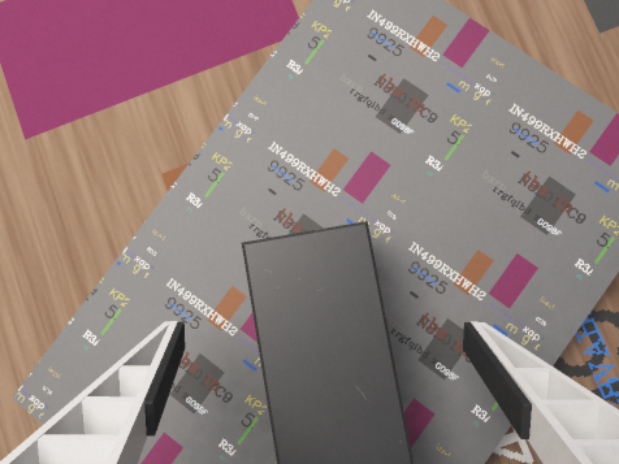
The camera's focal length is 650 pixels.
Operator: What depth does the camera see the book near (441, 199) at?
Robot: The camera is 20.0 centimeters from the book near (441, 199).
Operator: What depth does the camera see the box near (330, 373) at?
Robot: The camera is 16.3 centimeters from the box near (330, 373).
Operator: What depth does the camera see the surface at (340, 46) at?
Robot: The camera is 20.4 centimeters from the surface at (340, 46).
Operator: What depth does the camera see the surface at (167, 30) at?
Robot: The camera is 21.4 centimeters from the surface at (167, 30).
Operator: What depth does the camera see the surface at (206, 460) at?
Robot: The camera is 19.3 centimeters from the surface at (206, 460).
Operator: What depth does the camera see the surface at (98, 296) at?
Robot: The camera is 19.7 centimeters from the surface at (98, 296).
